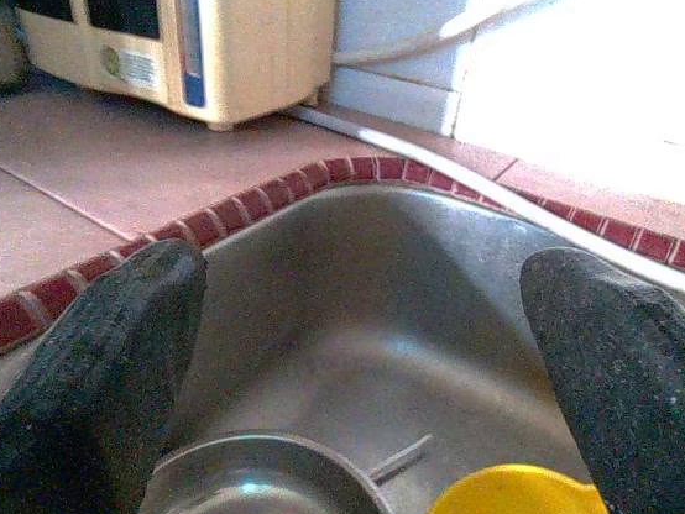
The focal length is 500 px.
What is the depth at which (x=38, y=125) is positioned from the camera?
0.338 meters

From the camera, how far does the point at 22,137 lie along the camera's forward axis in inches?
12.52

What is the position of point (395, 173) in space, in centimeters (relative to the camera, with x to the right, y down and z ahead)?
(3.6, -5.8, 34.1)

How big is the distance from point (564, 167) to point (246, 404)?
0.920ft

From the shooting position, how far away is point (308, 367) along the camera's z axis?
1.168 ft

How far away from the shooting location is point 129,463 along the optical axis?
0.218 feet

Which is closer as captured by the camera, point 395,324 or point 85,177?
point 85,177

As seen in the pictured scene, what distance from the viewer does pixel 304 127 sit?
1.248 feet

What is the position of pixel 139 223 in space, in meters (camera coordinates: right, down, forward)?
(-0.102, -0.017, 0.244)

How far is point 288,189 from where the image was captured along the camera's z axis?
0.302m

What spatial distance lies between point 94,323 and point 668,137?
365 millimetres

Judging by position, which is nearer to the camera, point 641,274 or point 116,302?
point 116,302

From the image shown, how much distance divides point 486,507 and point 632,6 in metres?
0.306

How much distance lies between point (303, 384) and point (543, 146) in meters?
0.247

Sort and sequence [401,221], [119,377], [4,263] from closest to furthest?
[119,377] → [4,263] → [401,221]

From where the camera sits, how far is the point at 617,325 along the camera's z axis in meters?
0.072

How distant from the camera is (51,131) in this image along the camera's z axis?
0.330 metres
